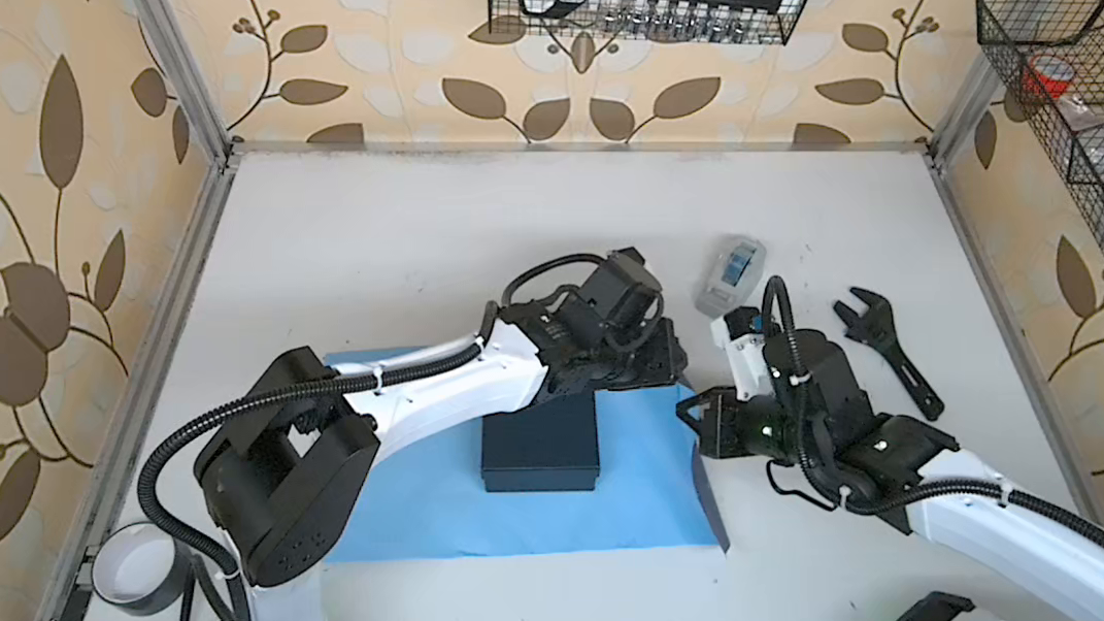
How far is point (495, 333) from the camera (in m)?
0.61
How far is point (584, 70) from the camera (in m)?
1.15
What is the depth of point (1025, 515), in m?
0.52
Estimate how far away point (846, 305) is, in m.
1.03
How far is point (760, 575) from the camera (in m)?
0.87
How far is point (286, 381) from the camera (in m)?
0.49
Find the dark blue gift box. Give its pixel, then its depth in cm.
(556, 448), 84.2 cm
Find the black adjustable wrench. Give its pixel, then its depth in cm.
(875, 325), 100.4 cm
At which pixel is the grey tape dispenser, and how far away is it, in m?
(733, 264), 1.020 m
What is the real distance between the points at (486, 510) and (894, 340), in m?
0.57
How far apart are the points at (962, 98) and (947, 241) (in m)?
0.23
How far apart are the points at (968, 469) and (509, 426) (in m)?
0.46
